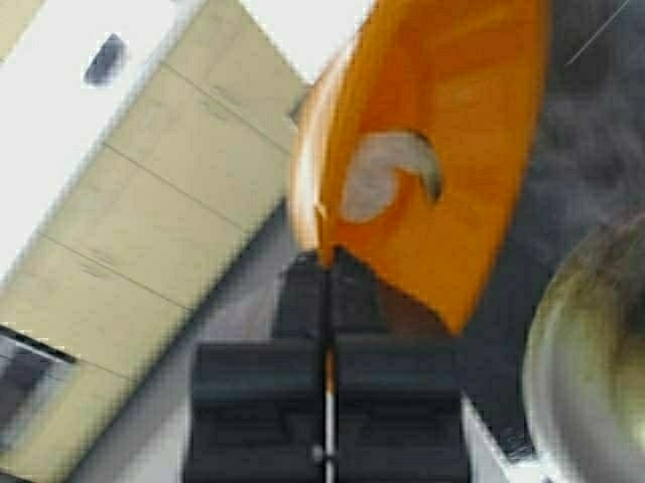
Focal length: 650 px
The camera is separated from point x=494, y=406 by 15.4 in.
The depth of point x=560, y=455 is 12.7 in.
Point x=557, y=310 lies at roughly 14.4 in from the camera.
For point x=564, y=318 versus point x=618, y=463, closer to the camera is point x=618, y=463.
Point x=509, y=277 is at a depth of 16.0 in.
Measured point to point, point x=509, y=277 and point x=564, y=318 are 2.1 in apart.
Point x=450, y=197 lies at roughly 10.6 in from the camera.
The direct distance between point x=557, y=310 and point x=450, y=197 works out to 5.4 in.
